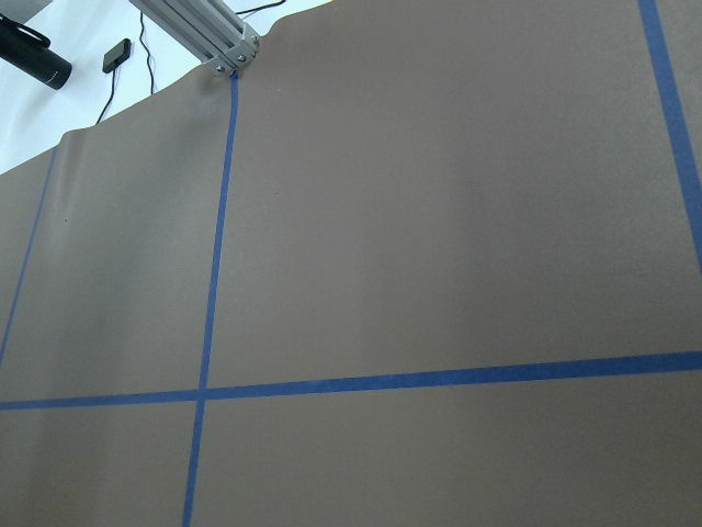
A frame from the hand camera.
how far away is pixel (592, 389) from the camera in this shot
0.294 metres or so.

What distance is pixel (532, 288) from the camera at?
Depth: 0.331 metres.

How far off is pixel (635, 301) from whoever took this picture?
Around 0.297 metres.

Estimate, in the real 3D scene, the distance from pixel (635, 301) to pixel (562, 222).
Estimated: 0.068 metres.

